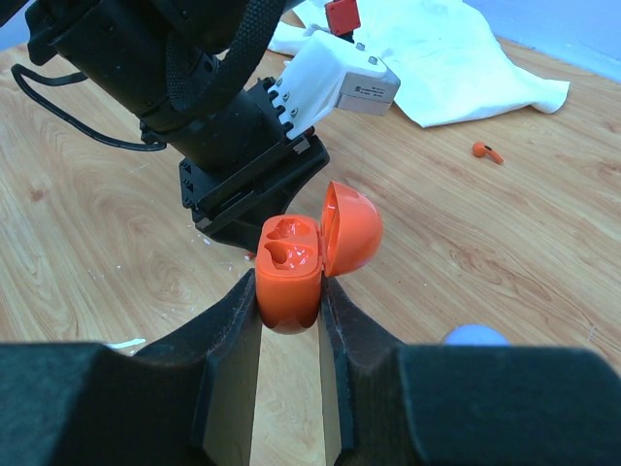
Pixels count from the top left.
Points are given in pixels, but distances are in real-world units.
distance from pixel column 407, row 336 to pixel column 395, row 217 is roughly 112 mm
distance from pixel column 595, row 204 to pixel column 599, row 33 is roughly 269 mm
distance from pixel column 476, row 147 to pixel column 549, row 153 is roughly 77 mm
